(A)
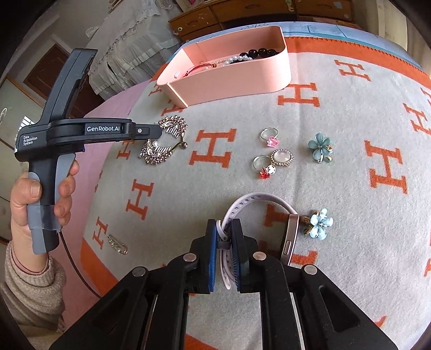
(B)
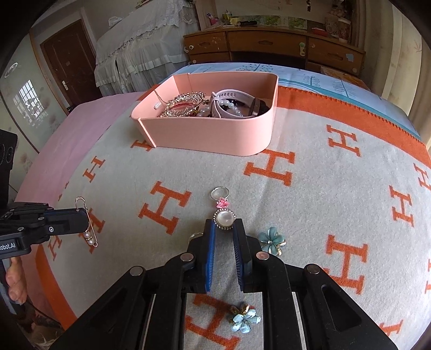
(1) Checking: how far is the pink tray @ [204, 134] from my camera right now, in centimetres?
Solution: 15.9 centimeters, roughly.
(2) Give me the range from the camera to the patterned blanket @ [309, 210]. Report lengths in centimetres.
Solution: Its depth is about 12.8 centimeters.
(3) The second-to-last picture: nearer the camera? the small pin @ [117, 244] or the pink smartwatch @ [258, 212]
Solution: Should be the pink smartwatch.
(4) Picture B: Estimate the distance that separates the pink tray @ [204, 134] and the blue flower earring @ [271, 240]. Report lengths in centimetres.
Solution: ~11.5 centimeters
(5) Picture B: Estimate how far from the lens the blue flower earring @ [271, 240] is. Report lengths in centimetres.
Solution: Roughly 10.9 centimeters from the viewpoint.
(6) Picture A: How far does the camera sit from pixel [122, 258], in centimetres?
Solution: Looks like 17.0 centimeters.
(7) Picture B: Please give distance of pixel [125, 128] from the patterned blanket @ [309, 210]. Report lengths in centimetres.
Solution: roughly 31.0 centimeters
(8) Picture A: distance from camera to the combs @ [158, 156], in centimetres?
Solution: Depth: 19.4 centimeters.
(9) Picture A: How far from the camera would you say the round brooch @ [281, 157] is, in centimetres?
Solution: About 13.2 centimeters from the camera.
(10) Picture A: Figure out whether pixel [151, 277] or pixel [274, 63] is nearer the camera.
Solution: Pixel [151, 277] is closest.
